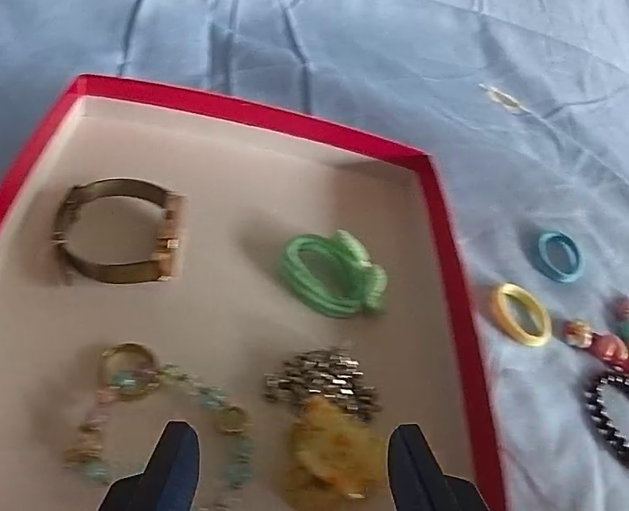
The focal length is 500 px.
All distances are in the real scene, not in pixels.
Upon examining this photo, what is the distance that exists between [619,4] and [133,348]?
25.70 inches

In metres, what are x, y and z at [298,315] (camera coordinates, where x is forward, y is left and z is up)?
(0.218, 0.007, -0.026)

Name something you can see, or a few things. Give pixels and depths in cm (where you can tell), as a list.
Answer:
- watch (119, 243): 21.0 cm
- yellow hair clip (329, 462): 15.5 cm
- green hair tie (333, 274)
- beaded bracelet (162, 416)
- silver chain (322, 385)

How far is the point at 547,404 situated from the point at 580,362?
4.8cm

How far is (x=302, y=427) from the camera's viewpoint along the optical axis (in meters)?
0.163

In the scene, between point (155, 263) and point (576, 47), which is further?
point (576, 47)

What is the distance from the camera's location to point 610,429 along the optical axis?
219 mm

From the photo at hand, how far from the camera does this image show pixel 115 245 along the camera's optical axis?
0.685ft

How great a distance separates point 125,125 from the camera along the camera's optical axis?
261 mm

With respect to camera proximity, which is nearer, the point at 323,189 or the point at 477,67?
the point at 323,189

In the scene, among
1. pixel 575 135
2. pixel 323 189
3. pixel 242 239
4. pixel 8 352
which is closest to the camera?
pixel 8 352

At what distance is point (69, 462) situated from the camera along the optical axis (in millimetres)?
143

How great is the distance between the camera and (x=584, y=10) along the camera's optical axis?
0.478 m

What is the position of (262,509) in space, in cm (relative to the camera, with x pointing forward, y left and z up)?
(15.6, 1.8, -8.8)

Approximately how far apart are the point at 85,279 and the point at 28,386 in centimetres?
5.3

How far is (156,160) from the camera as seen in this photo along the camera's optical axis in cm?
25.2

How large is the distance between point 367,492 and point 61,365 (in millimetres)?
125

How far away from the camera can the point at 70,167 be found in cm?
23.1
